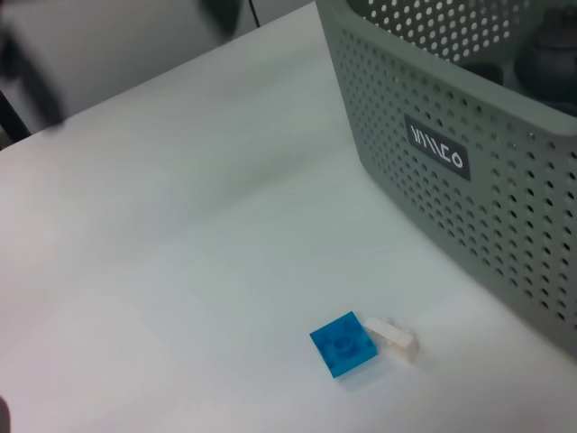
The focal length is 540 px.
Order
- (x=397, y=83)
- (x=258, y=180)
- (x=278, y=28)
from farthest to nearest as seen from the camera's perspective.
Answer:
(x=278, y=28)
(x=258, y=180)
(x=397, y=83)

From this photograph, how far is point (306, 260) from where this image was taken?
41.0 cm

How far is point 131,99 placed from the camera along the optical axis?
71.8cm

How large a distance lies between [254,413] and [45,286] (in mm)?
256

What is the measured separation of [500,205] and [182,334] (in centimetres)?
23.8

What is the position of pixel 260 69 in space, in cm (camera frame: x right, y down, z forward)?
(-4.2, -18.5, 67.1)

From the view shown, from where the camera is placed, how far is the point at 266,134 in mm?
556

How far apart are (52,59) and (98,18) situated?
0.305 feet

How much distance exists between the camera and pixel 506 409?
28.7cm

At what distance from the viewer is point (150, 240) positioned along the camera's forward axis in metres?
0.488

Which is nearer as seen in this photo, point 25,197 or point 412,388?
point 412,388

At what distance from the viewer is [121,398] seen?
1.209ft

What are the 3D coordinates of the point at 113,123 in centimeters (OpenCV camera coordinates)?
(-22.5, -12.0, 68.4)

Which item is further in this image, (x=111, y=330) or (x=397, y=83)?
(x=111, y=330)

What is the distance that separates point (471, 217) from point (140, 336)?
25.1 centimetres

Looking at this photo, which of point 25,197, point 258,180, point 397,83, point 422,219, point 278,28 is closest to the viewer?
point 397,83

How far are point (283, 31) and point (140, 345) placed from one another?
48.9 centimetres

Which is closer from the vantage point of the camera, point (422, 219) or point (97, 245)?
point (422, 219)

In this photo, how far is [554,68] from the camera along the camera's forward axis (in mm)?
438

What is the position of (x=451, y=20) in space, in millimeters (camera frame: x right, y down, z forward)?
(133, -170, 468)

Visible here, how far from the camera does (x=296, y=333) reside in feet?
1.191

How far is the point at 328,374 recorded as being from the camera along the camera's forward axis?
33.3cm

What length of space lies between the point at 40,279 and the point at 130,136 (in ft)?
0.705
